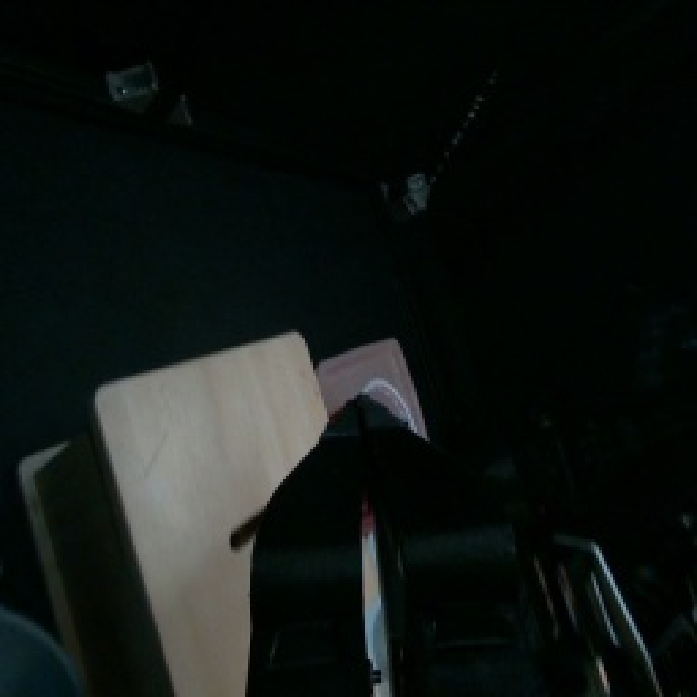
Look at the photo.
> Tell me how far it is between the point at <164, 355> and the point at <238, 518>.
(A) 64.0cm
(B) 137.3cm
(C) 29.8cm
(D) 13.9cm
(D)
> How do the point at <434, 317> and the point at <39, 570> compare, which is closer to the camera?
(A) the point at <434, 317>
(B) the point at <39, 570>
(B)
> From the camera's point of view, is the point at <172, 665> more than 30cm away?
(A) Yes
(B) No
(B)
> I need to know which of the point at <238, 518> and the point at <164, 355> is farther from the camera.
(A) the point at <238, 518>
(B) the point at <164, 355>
(B)
